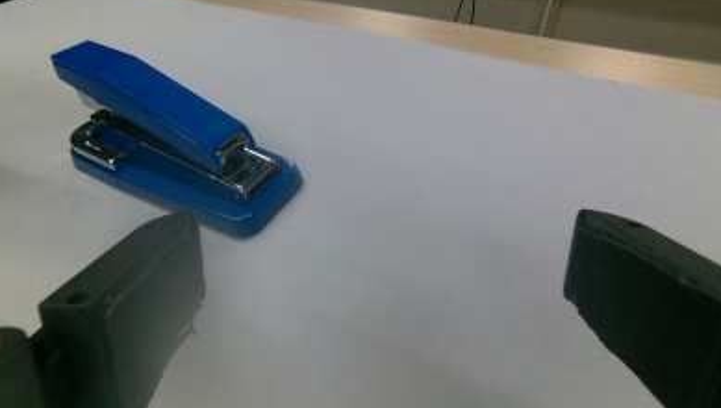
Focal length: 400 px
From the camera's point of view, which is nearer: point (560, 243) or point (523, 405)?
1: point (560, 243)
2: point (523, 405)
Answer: 2
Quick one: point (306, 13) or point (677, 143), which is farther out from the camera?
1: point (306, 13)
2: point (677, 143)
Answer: 1
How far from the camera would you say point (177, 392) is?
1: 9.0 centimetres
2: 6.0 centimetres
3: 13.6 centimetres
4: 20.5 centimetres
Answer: 3
